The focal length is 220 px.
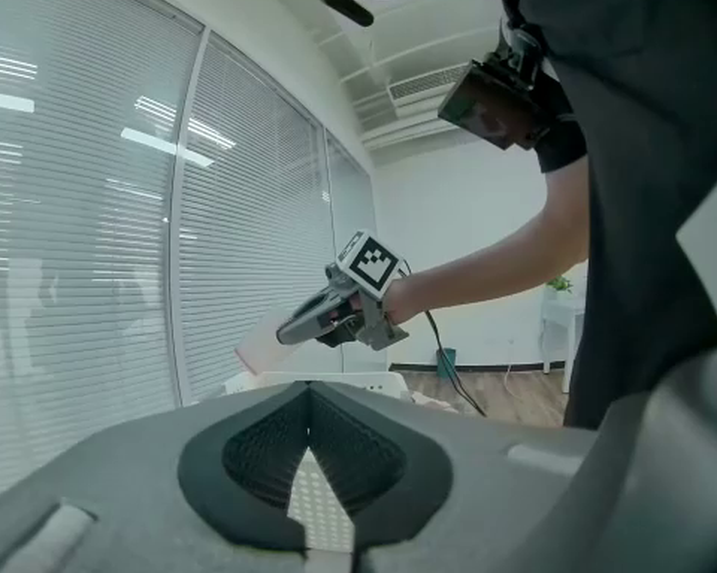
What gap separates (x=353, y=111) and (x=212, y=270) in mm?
2565

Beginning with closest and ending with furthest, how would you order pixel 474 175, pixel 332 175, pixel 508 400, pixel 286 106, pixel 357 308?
pixel 357 308, pixel 286 106, pixel 332 175, pixel 508 400, pixel 474 175

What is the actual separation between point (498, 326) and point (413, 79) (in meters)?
2.761

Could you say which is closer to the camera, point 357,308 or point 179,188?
point 357,308

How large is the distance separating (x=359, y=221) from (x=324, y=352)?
1.211 m

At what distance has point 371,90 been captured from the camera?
7.138 feet

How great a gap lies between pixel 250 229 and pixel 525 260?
0.918 metres

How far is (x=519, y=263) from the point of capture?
0.272 m

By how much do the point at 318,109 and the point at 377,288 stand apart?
6.185 feet

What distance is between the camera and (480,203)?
7.567ft

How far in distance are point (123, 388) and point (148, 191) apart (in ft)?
1.963

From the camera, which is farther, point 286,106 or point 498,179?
point 498,179

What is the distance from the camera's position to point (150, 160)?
0.463 m

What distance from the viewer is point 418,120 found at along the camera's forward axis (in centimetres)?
203.8

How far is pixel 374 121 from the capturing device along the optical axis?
2418mm

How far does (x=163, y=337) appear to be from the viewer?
0.516 metres

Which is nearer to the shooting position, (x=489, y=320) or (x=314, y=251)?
(x=314, y=251)

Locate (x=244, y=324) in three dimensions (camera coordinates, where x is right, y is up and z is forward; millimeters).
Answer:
(-442, -155, 800)

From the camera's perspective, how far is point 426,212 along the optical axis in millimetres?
2494

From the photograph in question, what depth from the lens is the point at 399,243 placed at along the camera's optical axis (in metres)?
2.587

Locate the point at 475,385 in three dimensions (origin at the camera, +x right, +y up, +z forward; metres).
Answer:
(1.312, -1.087, 2.319)

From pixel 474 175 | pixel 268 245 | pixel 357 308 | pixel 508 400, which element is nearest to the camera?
pixel 357 308

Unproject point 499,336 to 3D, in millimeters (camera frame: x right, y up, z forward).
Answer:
(1669, -590, 2497)
